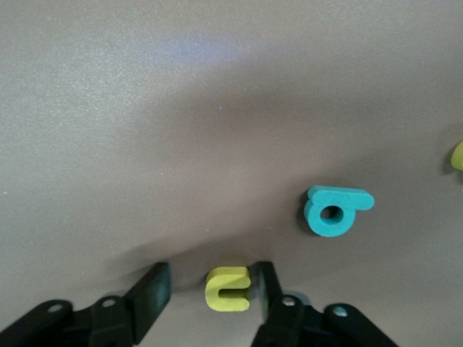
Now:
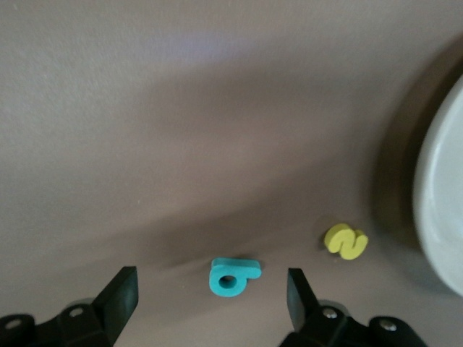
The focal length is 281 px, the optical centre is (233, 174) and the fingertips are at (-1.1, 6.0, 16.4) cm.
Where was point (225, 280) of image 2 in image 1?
[328, 213]
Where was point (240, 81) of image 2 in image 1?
out of view
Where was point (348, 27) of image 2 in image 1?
out of view
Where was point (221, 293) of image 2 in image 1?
[324, 232]
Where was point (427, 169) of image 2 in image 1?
out of view
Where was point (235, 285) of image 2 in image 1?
[342, 219]
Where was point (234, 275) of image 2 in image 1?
[339, 205]
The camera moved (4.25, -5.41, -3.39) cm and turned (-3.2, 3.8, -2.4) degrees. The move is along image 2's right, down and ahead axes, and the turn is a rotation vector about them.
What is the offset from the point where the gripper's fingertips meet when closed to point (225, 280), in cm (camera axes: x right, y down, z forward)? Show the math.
In image 1: (328, 213)
Lens distortion: small
With the camera's turn undone = (328, 213) rotated by (3.2, -3.8, 2.4) degrees = (306, 200)
Parallax in x = 306 - 225 = 81 px
Pixels from centre = 306 - 233 = 73 px
Depth = (focal length * move right - pixels from centre * move ahead) / parallax = (281 * 4.25 - 73 * (-3.39)) / 81 = (1194.25 - (-247.47)) / 81 = 1441.72 / 81 = 17.8 cm
Right of the camera = (x - centre x) * depth / focal length = (225 - 233) * 17.8 / 281 = -0.5 cm
Down from the camera = (y - centre y) * depth / focal length = (280 - 174) * 17.8 / 281 = 6.7 cm
From the fingertips = (right, down, depth) - fingertips = (-0.5, 6.7, 17.8) - (-1.1, 6.0, 16.4) = (0.6, 0.7, 1.4) cm
Between the fingers? maybe
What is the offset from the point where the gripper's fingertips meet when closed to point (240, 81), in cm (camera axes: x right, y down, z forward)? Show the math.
In image 1: out of view, so can't triangulate
Depth by eye: about 14.9 cm
Right of the camera = (x - centre x) * depth / focal length = (240 - 233) * 14.9 / 281 = 0.4 cm
Down from the camera = (y - centre y) * depth / focal length = (81 - 174) * 14.9 / 281 = -4.9 cm
From the fingertips = (right, down, depth) - fingertips = (0.4, -4.9, 14.9) - (-1.1, 6.0, 16.4) = (1.5, -10.9, -1.5) cm
Between the fingers? no
